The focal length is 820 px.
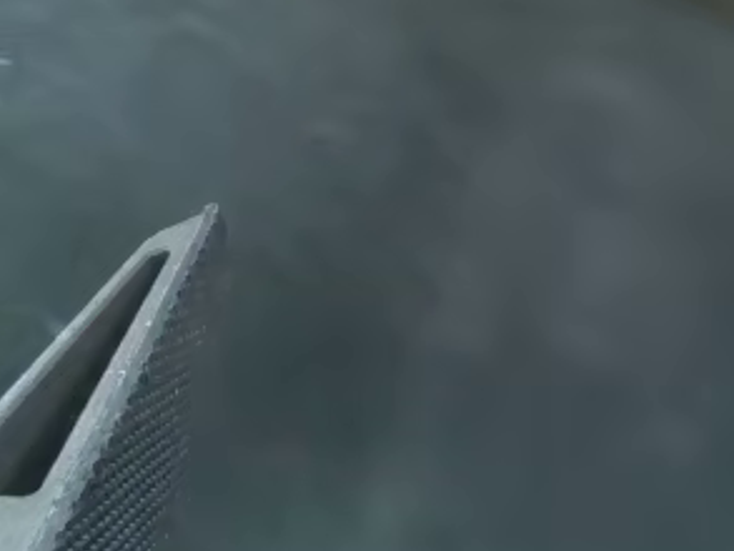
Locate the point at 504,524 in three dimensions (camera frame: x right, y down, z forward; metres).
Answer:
(0.052, 0.093, 0.298)

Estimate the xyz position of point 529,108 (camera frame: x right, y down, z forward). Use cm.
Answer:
(7.1, -7.2, 34.7)

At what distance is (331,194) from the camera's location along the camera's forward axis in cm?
35.1

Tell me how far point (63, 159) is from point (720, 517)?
1.025ft

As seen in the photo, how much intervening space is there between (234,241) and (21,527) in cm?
27.7

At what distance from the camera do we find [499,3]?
1.202ft

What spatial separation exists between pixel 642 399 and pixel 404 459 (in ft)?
0.309

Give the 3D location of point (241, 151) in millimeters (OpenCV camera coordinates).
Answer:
(-53, -54, 366)

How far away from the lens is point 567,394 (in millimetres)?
308

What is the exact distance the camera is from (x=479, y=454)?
307 millimetres

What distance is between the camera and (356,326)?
33.2cm

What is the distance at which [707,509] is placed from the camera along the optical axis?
0.937 feet

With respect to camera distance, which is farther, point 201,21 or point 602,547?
point 201,21

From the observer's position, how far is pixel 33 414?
93 mm

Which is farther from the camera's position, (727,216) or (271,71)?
(271,71)

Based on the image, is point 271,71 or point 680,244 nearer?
point 680,244

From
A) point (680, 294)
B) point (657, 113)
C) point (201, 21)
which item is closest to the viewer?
point (680, 294)

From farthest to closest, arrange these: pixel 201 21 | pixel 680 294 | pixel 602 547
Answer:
1. pixel 201 21
2. pixel 680 294
3. pixel 602 547

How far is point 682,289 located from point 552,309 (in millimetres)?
52

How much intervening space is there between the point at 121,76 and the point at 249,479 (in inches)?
7.64

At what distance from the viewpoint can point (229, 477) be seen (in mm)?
323

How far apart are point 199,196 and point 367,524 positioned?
0.156m

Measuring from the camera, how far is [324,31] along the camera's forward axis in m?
0.377
